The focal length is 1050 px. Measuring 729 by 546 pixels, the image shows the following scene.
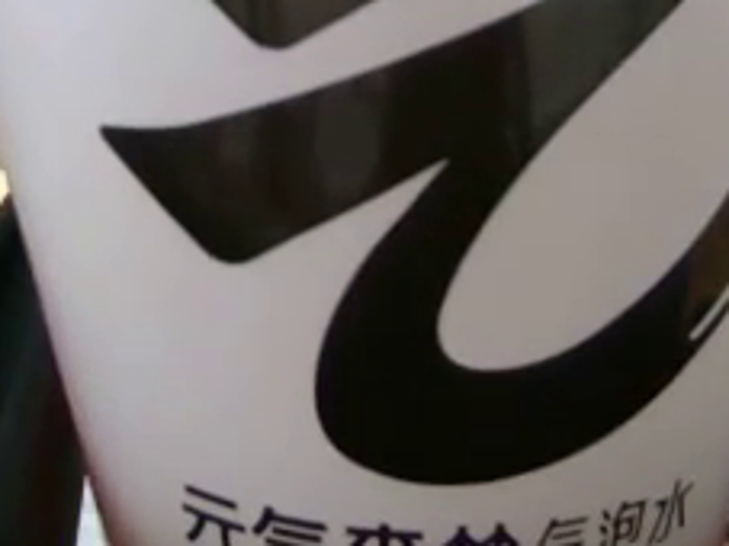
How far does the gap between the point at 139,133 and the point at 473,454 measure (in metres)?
0.031

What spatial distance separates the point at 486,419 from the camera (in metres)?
0.072

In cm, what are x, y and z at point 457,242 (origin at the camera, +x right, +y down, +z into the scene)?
(0.6, -0.2, 6.4)

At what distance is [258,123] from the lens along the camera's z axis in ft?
0.198

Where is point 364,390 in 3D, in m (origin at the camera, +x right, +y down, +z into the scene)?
(0.000, 0.008, 0.070)

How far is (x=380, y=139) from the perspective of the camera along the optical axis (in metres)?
0.060

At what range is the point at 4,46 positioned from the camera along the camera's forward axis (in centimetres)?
6.6

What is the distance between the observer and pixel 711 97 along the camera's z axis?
0.063 meters

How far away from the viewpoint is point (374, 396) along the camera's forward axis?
71 mm

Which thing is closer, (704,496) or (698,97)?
(698,97)

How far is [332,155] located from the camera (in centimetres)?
6.1

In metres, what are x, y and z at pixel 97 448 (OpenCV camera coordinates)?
(-0.022, 0.014, 0.086)

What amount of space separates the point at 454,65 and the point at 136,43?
0.018 meters

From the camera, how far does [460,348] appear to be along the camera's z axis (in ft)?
0.226

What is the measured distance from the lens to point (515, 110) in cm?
6.0

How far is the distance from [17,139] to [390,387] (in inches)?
1.20

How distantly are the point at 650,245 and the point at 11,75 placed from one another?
4.3cm

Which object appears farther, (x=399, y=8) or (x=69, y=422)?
(x=69, y=422)

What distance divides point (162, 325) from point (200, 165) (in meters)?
0.014

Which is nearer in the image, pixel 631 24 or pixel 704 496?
pixel 631 24
